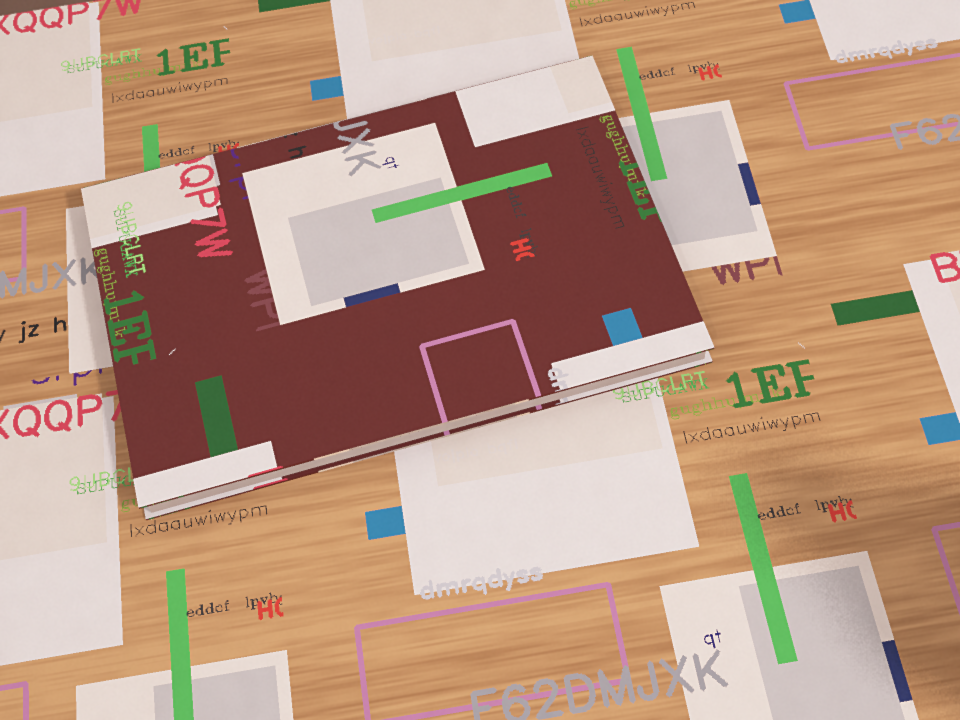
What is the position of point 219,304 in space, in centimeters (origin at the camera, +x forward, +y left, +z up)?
(47.4, 8.1, 1.7)

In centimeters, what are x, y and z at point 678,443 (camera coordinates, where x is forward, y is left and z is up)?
(45.0, -5.9, -2.5)

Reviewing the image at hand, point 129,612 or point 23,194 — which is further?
point 23,194

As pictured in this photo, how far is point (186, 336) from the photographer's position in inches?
18.45

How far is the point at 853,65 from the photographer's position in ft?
1.69

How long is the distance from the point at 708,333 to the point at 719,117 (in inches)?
3.57

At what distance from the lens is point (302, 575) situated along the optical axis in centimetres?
43.7

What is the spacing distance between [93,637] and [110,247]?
0.420ft

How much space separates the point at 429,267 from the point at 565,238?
4.4 centimetres

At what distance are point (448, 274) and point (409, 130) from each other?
0.06 metres

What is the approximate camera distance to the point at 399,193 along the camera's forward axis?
49.0 centimetres

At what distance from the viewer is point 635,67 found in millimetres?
522

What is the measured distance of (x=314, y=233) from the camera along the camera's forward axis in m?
0.48

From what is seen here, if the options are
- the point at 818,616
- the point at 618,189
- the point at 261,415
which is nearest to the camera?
the point at 818,616

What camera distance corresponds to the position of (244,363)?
0.46 meters

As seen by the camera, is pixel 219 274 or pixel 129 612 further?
pixel 219 274

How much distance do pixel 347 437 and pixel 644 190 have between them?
12.5 cm

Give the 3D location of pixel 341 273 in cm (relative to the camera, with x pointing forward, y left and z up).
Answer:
(47.7, 4.4, 2.7)

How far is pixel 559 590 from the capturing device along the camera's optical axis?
1.410ft

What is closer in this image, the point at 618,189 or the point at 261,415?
the point at 261,415

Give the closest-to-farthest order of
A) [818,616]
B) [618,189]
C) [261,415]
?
[818,616]
[261,415]
[618,189]

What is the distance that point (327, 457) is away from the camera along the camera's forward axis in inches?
17.71

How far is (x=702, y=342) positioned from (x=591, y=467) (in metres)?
0.05
